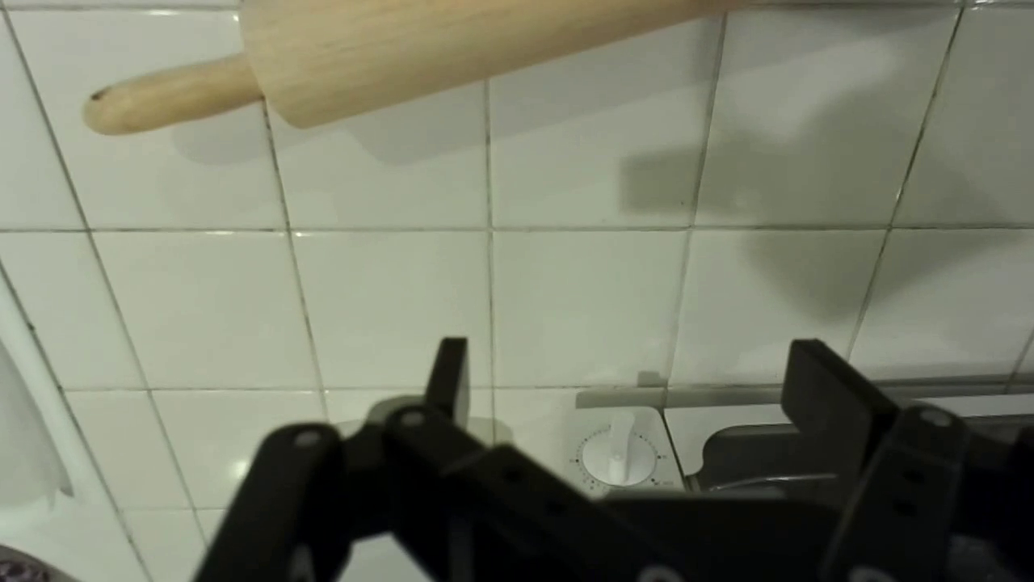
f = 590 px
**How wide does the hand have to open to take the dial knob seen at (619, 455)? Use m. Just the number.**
0.038

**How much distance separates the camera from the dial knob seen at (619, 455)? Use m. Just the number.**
0.309

